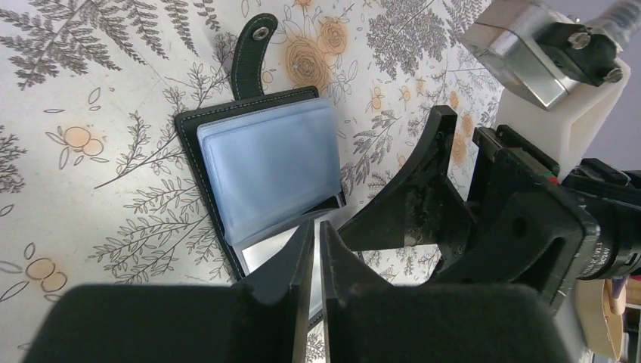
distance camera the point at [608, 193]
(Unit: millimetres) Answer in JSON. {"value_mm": 156}
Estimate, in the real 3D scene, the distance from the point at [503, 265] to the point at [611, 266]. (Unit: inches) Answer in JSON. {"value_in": 3.2}
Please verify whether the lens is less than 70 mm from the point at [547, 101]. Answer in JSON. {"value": false}
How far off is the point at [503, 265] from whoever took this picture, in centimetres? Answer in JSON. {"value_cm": 11.7}
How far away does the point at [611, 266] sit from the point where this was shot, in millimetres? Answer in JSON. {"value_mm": 154}
